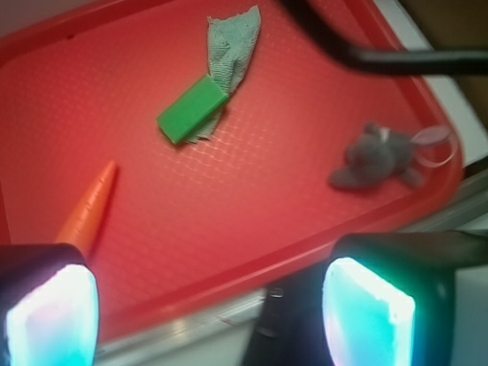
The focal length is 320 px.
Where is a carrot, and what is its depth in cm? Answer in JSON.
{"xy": [81, 227], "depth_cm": 25.9}
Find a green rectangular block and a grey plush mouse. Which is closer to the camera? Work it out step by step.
Green rectangular block: at (205, 98), depth ≈ 28.0 cm
Grey plush mouse: at (383, 151), depth ≈ 25.0 cm
Depths: 25.0 < 28.0
Answer: grey plush mouse
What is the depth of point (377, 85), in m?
0.289
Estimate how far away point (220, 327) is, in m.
0.248
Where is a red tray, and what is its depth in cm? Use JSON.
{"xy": [209, 220], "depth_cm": 27.0}
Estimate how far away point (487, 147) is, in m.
0.272
